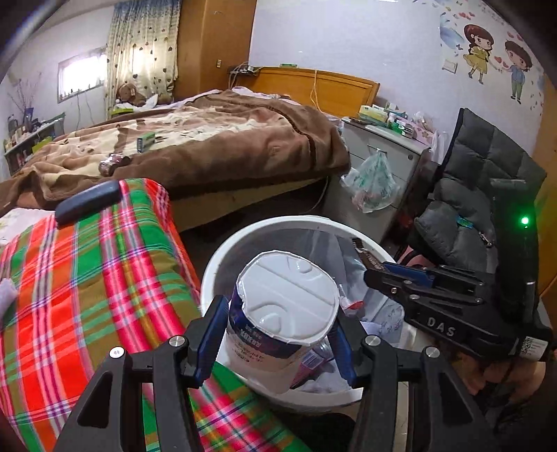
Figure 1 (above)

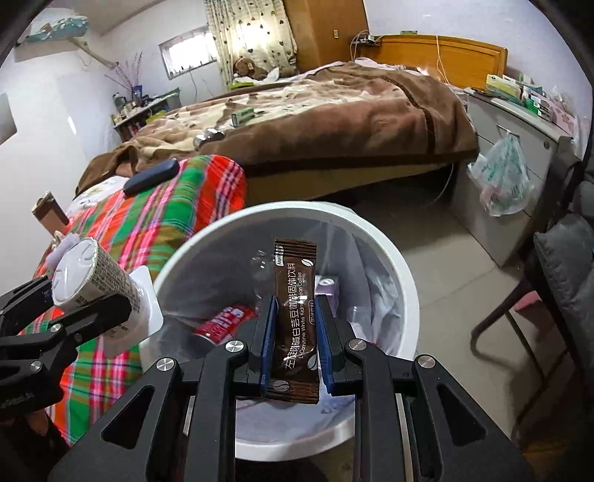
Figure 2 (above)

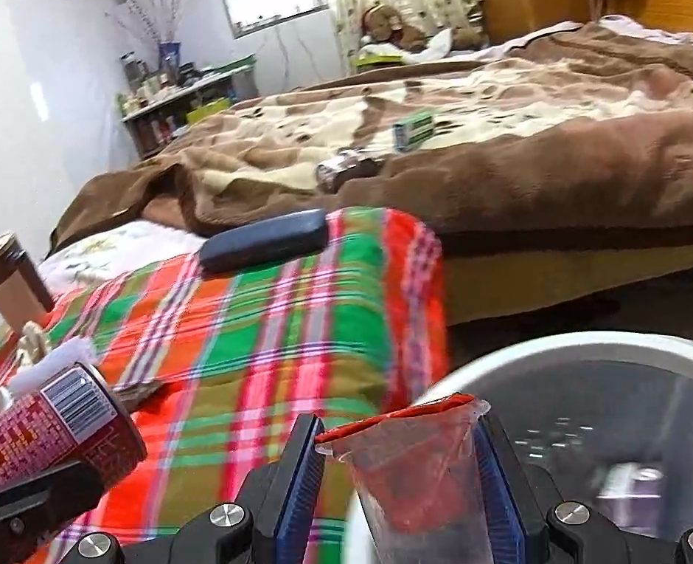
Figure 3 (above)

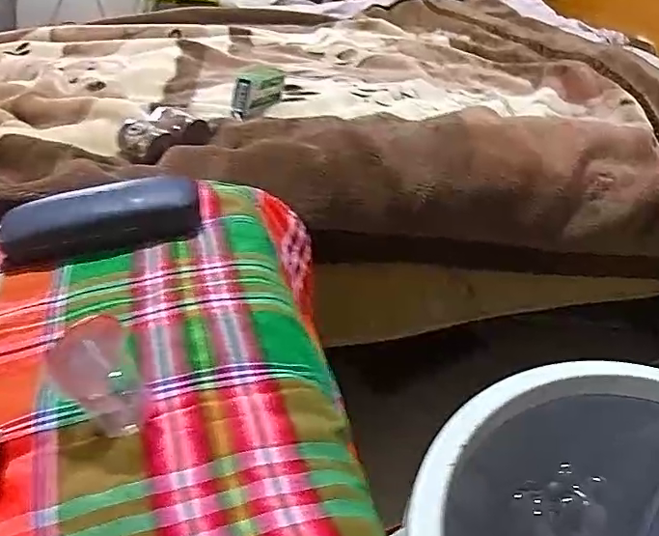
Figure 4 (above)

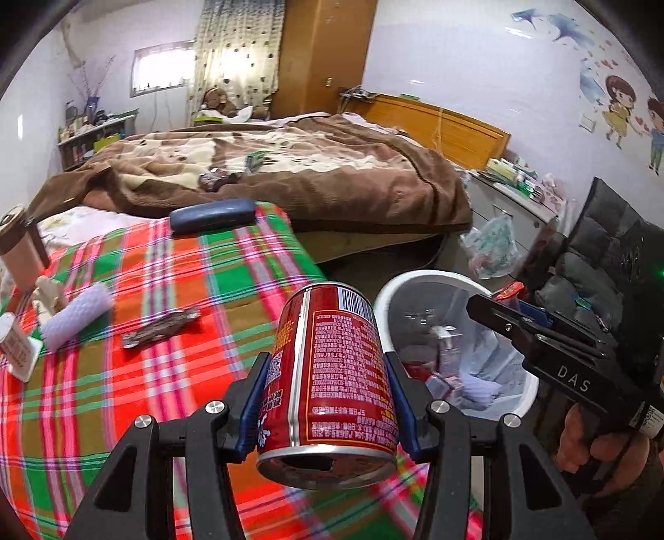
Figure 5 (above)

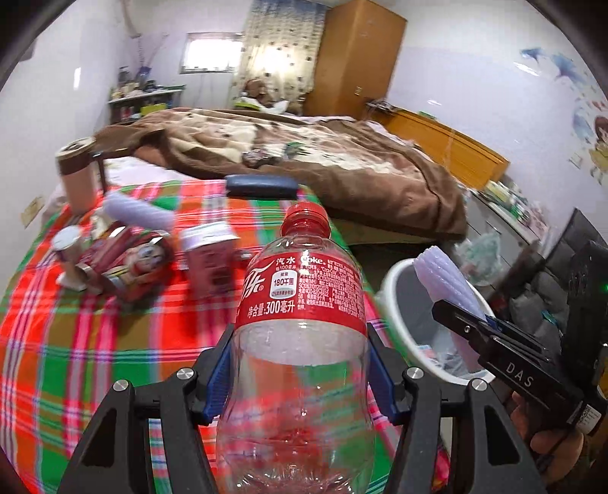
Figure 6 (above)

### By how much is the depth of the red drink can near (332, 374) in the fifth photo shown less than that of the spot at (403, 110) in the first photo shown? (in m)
0.816 metres

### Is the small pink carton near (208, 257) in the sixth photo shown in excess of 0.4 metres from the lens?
No

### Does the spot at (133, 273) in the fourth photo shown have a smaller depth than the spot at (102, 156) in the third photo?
Yes

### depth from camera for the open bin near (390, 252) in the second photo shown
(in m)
0.174 metres

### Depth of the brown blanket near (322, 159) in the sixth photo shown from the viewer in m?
0.897 metres

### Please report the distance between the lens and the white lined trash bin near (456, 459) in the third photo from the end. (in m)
0.227 metres

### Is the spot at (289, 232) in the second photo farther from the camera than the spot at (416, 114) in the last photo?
No

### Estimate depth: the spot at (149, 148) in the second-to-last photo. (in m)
0.805 metres

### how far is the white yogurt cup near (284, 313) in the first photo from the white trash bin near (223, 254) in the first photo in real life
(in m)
0.156 metres

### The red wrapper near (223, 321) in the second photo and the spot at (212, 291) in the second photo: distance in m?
0.042 metres

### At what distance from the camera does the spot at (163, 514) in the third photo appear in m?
0.227 metres

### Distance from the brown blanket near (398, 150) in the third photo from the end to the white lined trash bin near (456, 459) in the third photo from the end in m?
0.503 metres

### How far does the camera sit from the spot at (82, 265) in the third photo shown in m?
0.774 metres

